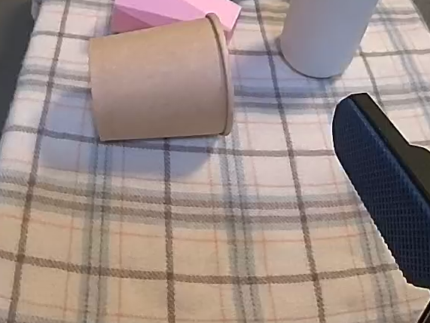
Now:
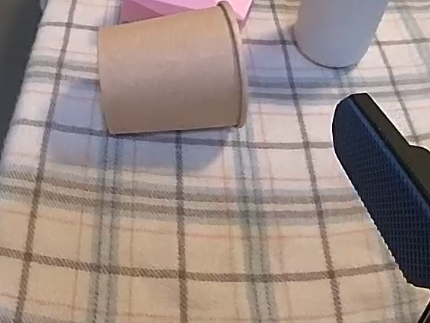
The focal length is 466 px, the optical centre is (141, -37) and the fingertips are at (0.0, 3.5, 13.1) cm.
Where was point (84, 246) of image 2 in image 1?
[75, 249]
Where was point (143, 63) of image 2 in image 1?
[134, 73]
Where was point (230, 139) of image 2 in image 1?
[217, 146]
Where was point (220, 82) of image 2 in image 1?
[208, 92]
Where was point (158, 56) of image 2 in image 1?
[148, 66]
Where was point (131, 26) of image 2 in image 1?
[121, 36]
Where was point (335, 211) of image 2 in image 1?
[319, 216]
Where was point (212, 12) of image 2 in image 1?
[200, 24]
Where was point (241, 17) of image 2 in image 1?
[228, 29]
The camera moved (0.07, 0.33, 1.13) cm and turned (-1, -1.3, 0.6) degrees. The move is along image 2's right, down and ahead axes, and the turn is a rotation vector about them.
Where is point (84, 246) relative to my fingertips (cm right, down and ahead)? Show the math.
In image 1: (75, 249)
Lens distortion: too large to triangulate
Estimated depth ≈ 24.5 cm
Right of the camera ≈ -3.5 cm
Down from the camera ≈ 17.2 cm
From the fingertips = (right, down, depth) − fingertips = (-3.5, 17.2, 24.5) − (0.0, 3.5, 13.1) = (-3.5, 13.7, 11.4) cm
Between the fingers? no
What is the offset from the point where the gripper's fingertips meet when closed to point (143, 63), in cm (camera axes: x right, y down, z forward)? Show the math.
In image 1: (134, 73)
Lens distortion: small
Corrected for the turn = (134, 73) rotated by (1, 1.3, -0.6) degrees = (146, 64)
Shift in x = 146 − 143 = 3 px, too small to triangulate
Estimated depth ≈ 27.8 cm
Right of the camera = (x − centre x) × depth / focal length = (143 − 141) × 27.8 / 466 = 0.1 cm
Down from the camera = (y − centre y) × depth / focal length = (63 − (-37)) × 27.8 / 466 = 6.0 cm
From the fingertips = (right, down, depth) − fingertips = (0.1, 6.0, 27.8) − (0.0, 3.5, 13.1) = (0.1, 2.5, 14.7) cm
Between the fingers? no
